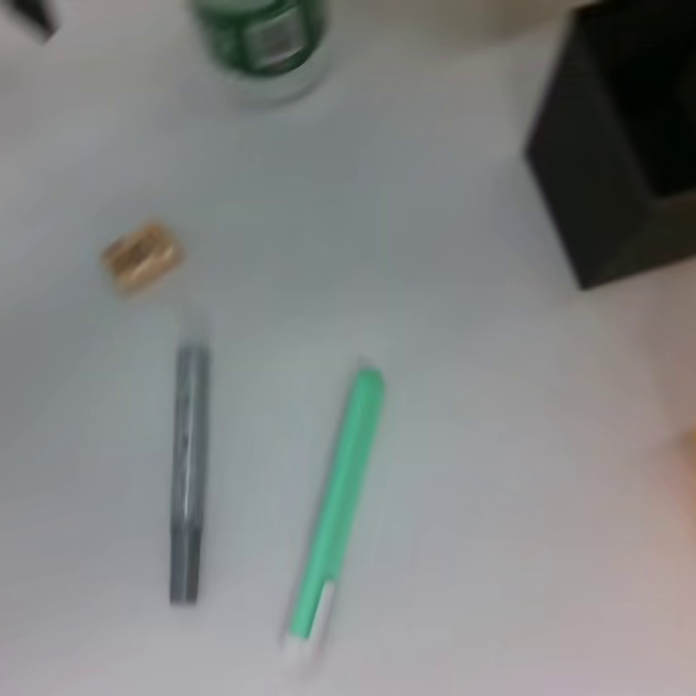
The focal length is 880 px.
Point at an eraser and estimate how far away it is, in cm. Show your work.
Pixel: (142, 257)
Endpoints: (110, 276), (175, 238)
Apparent size = sqrt((175 - 110)**2 + (276 - 238)**2) = 75 px
True size ~ 3.4 cm
Distance = focal length * true size / apparent size = 880 * 3.4 / 75 = 39.9 cm
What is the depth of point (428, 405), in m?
0.38
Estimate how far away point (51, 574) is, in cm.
38.2
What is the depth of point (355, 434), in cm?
36.6
